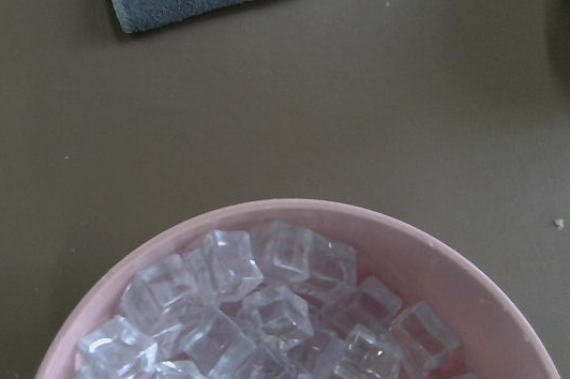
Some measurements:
The true width of the ice at <219, 347> is 0.026 m.
